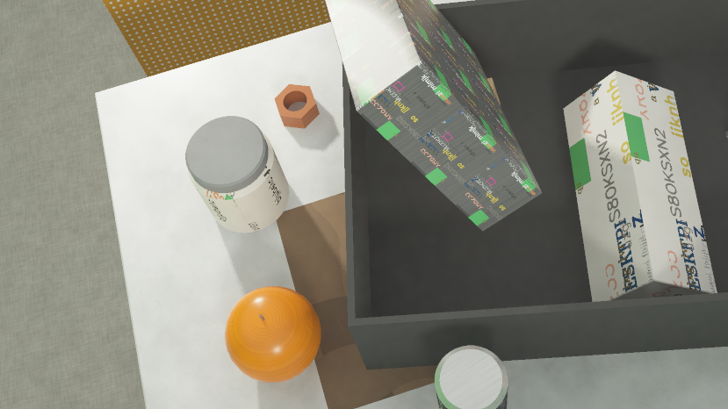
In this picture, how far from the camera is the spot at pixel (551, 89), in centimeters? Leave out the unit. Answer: 90.4
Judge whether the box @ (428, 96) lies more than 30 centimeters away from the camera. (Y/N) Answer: Y
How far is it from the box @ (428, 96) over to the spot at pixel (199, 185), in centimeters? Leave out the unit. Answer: 28.8
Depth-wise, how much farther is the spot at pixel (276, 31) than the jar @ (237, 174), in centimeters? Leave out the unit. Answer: 56.6
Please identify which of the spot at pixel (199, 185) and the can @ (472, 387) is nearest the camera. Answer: can @ (472, 387)
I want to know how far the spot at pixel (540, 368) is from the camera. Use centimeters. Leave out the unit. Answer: 78.5
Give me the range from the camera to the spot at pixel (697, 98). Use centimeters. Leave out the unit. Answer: 87.8
